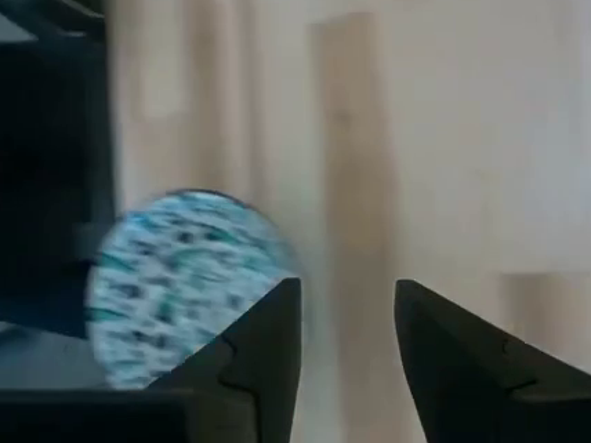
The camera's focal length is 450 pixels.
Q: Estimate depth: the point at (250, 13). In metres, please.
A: About 0.276 metres
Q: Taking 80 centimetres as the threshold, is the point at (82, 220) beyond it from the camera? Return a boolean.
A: False
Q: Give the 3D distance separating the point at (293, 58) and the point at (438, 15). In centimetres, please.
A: About 8.4 centimetres
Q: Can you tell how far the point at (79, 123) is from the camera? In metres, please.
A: About 0.325 metres
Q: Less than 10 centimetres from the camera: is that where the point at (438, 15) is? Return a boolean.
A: False
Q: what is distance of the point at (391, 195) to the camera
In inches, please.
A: About 9.4 inches
